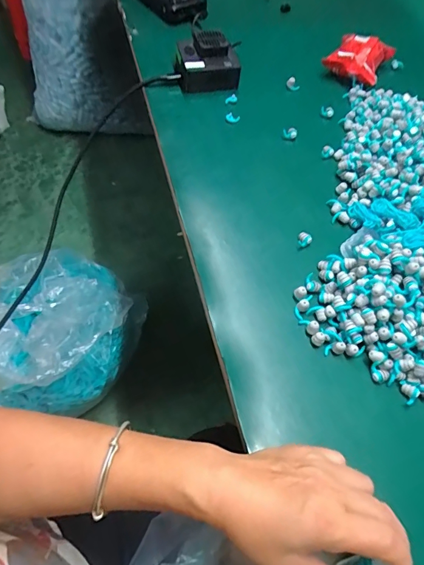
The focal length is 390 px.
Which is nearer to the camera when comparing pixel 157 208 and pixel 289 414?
pixel 289 414

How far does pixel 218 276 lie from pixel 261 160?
190 millimetres

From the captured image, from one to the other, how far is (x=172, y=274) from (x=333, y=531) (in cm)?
103.6

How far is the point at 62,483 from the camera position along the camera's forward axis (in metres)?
0.270

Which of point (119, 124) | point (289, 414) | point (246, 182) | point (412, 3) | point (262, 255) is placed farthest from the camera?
point (119, 124)

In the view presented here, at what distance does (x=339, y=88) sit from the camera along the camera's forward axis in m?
0.571

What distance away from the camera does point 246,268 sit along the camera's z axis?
0.406m

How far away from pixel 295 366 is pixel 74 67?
1.431 m

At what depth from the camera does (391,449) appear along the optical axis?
336mm

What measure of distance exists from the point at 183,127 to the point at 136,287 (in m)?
0.768

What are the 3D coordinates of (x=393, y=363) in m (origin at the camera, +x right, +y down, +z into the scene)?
(0.163, 0.073, 0.351)

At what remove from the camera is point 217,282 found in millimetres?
392

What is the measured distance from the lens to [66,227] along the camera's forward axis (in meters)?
1.396

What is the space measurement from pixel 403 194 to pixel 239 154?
0.659 ft

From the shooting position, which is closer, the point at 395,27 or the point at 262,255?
the point at 262,255

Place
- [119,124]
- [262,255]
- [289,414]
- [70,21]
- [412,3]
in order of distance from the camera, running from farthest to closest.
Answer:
[119,124] → [70,21] → [412,3] → [262,255] → [289,414]

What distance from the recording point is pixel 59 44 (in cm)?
128.8

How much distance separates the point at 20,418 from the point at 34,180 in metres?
1.416

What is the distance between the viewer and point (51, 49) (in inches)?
53.40

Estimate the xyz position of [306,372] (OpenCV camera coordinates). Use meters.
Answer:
(0.086, 0.082, 0.354)

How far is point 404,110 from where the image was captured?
19.22 inches

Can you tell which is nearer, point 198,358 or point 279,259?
point 279,259

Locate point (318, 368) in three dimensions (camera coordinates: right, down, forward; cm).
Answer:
(9.7, 7.9, 35.7)
